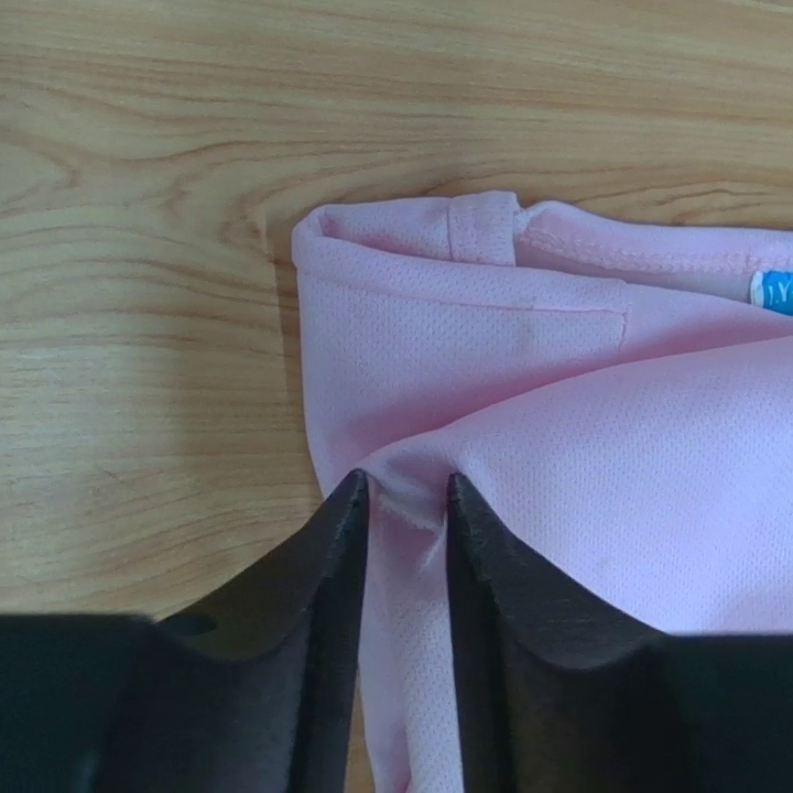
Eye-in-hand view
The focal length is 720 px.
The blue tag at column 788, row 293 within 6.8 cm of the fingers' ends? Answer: no
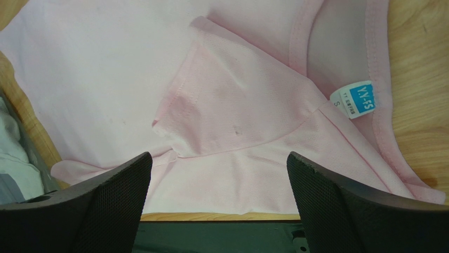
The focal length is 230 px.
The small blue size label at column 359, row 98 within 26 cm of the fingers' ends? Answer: yes
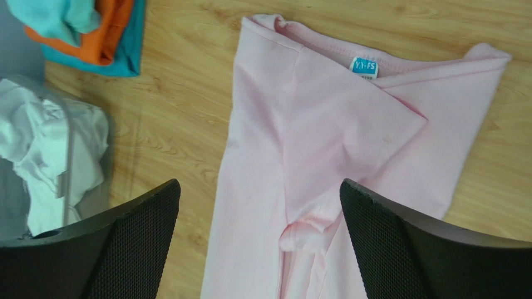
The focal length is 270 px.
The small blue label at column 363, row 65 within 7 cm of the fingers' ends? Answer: no
